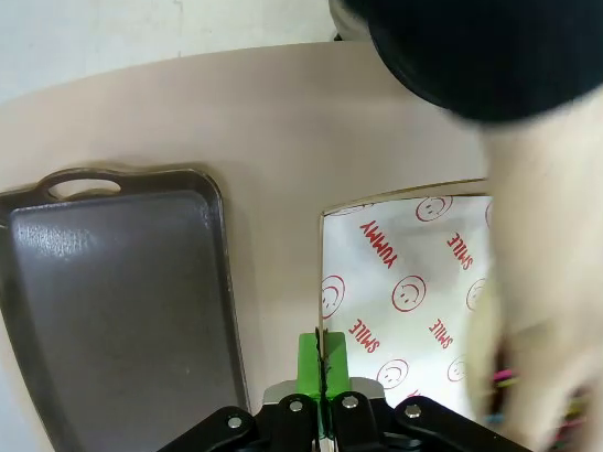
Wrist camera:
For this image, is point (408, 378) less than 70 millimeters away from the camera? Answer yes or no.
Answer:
no
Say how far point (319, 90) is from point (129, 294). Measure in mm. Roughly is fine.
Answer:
around 270 millimeters
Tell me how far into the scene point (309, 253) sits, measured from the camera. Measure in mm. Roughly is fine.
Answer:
around 368 millimeters
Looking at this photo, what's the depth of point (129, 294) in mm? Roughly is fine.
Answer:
around 375 millimeters
